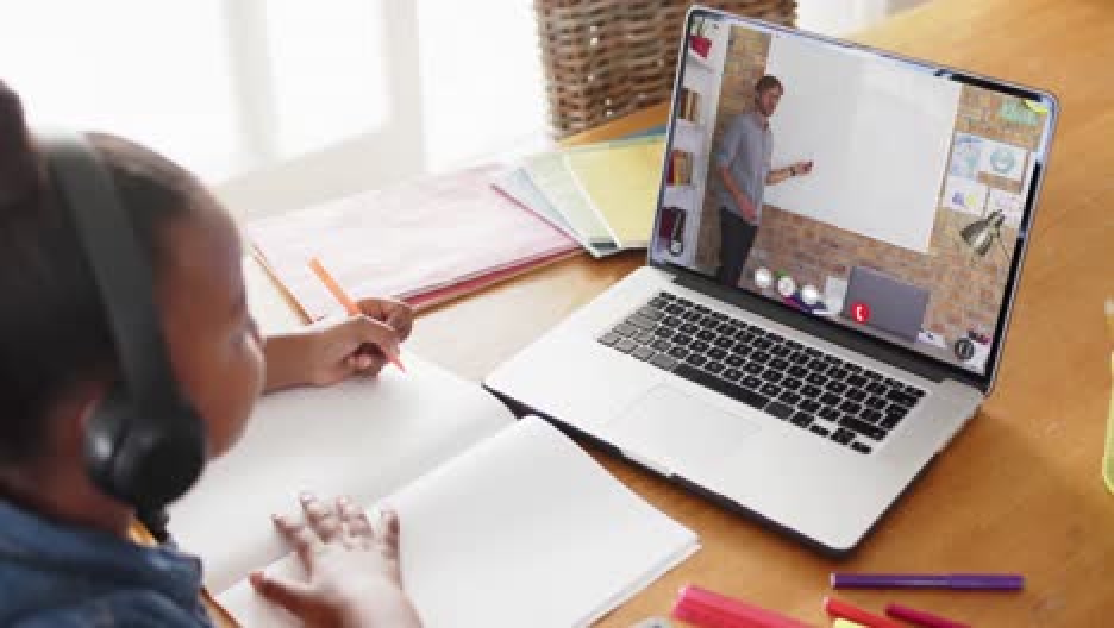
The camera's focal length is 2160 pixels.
gripper aperture needed for the headphone ear cup at (144, 453)? (Unit: metres) Use a full sentence.
The headphone ear cup at (144, 453) has a width of 0.07 m.
Compare the depth of the black over-ear headphones at (144, 391) and the blank white page at (327, 457); which is closer to the camera? Use a full sentence.
For the black over-ear headphones at (144, 391) versus the blank white page at (327, 457), closer to the camera is the black over-ear headphones.
What's the as-the-crow-flies distance from the black over-ear headphones at (144, 391) to the headphone ear cup at (144, 453)? (Unit: metres) Reply in plain English.
Straight-line distance, the black over-ear headphones at (144, 391) to the headphone ear cup at (144, 453): 0.04 m.
Tell me if the yellow pencil at (346, 303) is wider than 0.02 m.
No
Camera distance of the headphone ear cup at (144, 453)? (Unit: metres) Use a full sentence.
In camera coordinates, the headphone ear cup at (144, 453) has a depth of 1.19 m.
